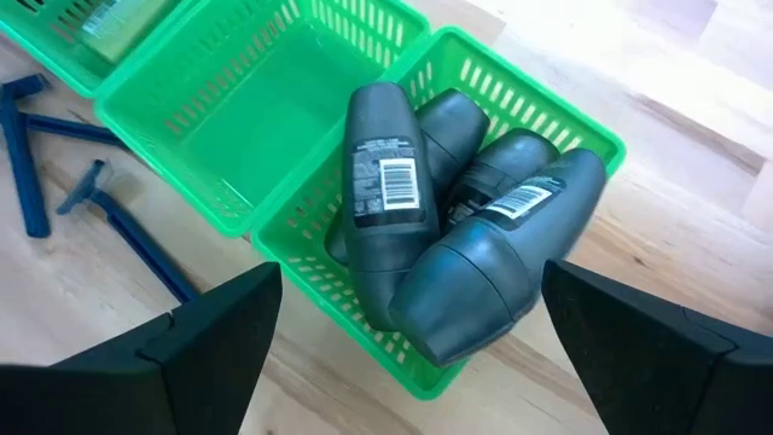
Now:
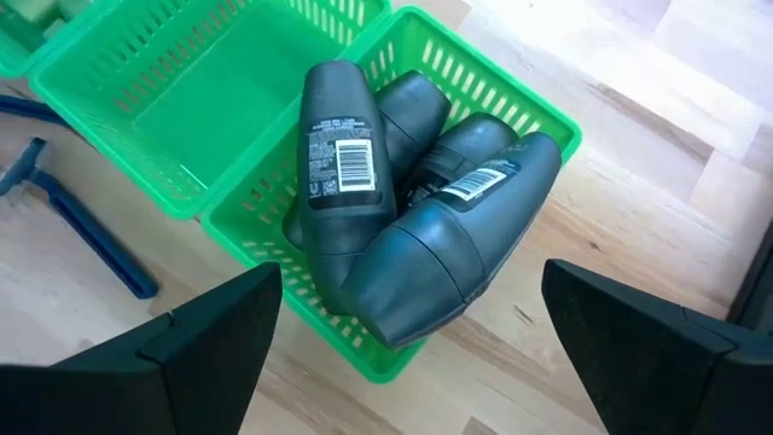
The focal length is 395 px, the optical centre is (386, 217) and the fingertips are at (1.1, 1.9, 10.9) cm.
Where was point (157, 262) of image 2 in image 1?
[203, 275]
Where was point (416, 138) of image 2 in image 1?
[455, 155]
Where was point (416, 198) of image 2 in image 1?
[457, 215]
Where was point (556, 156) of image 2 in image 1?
[601, 173]
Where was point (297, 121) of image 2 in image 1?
[342, 141]
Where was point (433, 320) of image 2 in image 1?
[481, 338]
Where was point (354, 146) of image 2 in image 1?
[398, 165]
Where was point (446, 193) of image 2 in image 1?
[491, 211]
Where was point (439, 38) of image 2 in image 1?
[477, 56]
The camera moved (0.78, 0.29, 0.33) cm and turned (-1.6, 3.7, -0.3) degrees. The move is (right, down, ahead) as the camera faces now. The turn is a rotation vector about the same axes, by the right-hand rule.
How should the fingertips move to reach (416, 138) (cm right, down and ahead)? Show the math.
In image 1: (455, 155)
Lens distortion: small
Corrected for the turn = (455, 155) rotated by (1.6, -3.7, 0.3) degrees = (430, 145)
Parallax in x = 430 - 416 = 14 px
Pixels from centre = 430 - 386 = 44 px
Depth = (focal length * move right - pixels from centre * move ahead) / parallax = (395 * 0.78 - 44 * 0.33) / 14 = (308.1 - 14.52) / 14 = 293.58 / 14 = 21.0 cm
Right of the camera = (x - centre x) * depth / focal length = (416 - 386) * 21.0 / 395 = 1.6 cm
Down from the camera = (y - centre y) * depth / focal length = (138 - 217) * 21.0 / 395 = -4.2 cm
Offset = (right, down, depth) - fingertips = (1.6, -4.2, 21.0) - (1.1, 1.9, 10.9) = (0.5, -6.1, 10.1) cm
Between the fingers? no
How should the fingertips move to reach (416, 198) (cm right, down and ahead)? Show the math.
In image 1: (457, 215)
Lens distortion: small
Corrected for the turn = (457, 215) rotated by (1.6, -3.7, 0.3) degrees = (431, 204)
Parallax in x = 431 - 416 = 15 px
Pixels from centre = 431 - 386 = 45 px
Depth = (focal length * move right - pixels from centre * move ahead) / parallax = (395 * 0.78 - 45 * 0.33) / 15 = (308.1 - 14.85) / 15 = 293.25 / 15 = 19.6 cm
Right of the camera = (x - centre x) * depth / focal length = (416 - 386) * 19.6 / 395 = 1.5 cm
Down from the camera = (y - centre y) * depth / focal length = (198 - 217) * 19.6 / 395 = -0.9 cm
Offset = (right, down, depth) - fingertips = (1.5, -0.9, 19.6) - (1.1, 1.9, 10.9) = (0.4, -2.8, 8.7) cm
Between the fingers? no
